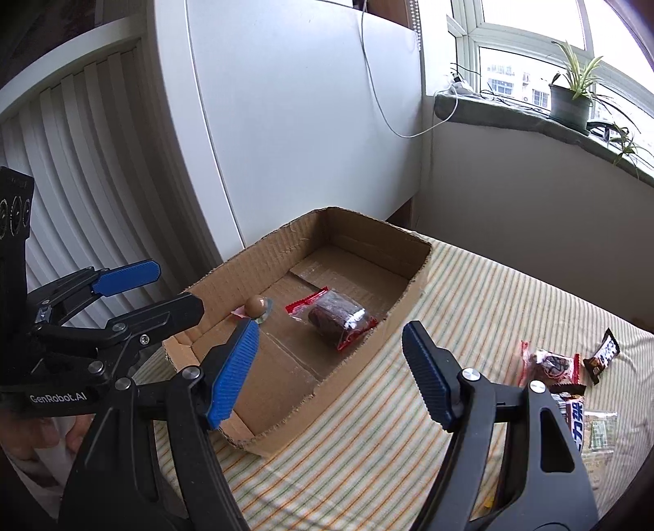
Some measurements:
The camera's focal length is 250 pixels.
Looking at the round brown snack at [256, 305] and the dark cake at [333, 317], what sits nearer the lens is the dark cake.
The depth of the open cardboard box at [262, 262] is 11.6 in.
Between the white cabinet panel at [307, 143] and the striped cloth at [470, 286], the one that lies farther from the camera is the white cabinet panel.
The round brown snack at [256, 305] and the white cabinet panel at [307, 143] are 9.7 in apart.
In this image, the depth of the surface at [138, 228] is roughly 12.2 in.
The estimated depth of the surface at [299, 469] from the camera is 5.8 in.
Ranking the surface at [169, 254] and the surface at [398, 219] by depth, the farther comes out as the surface at [398, 219].
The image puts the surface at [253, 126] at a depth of 10.7 in.
